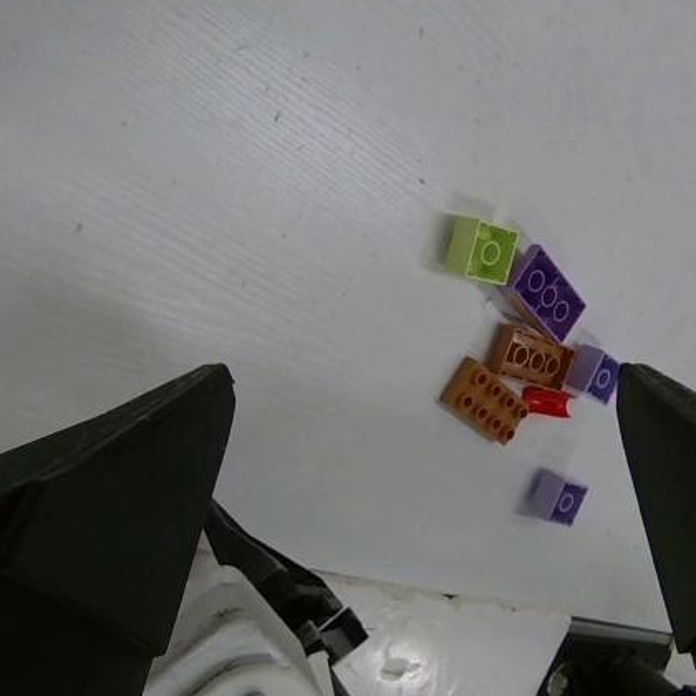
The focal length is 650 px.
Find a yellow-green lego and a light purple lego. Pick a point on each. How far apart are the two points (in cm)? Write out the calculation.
Yellow-green lego: pixel (483, 249), depth ≈ 35.0 cm
Light purple lego: pixel (557, 497), depth ≈ 44.4 cm
Offset in the image plane ≈ 17.1 cm
Depth offset = 44.4 − 35.0 = 9.4 cm
Total distance = √(offset in the image plane² + depth offset²) = √(17.1² + 9.4²) = 19.5 cm
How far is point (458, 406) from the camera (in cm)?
38.2
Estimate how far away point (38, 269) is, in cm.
24.5
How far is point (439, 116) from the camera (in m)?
0.339
